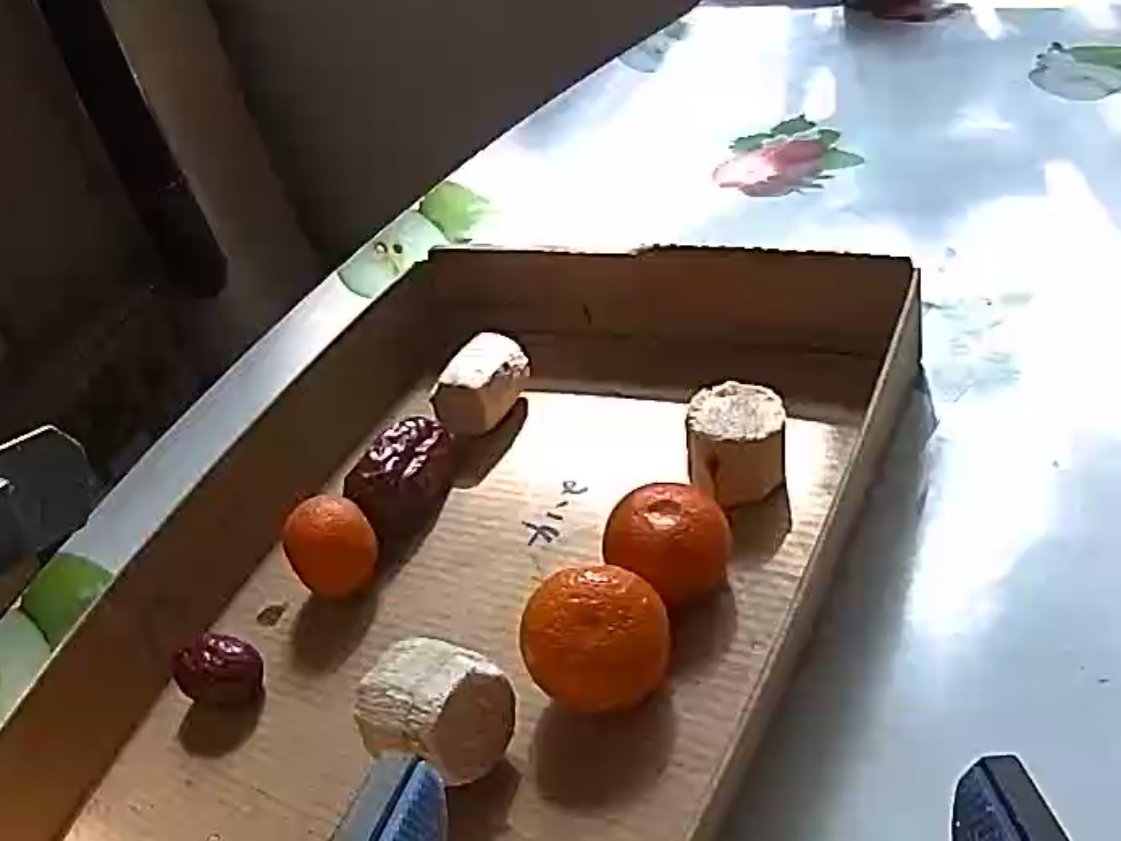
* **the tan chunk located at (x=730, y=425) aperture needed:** 2.7 centimeters
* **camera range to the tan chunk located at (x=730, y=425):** 27.6 centimeters
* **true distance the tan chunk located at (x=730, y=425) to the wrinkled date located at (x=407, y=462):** 10.6 centimeters
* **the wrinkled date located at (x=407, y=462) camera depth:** 30.6 centimeters
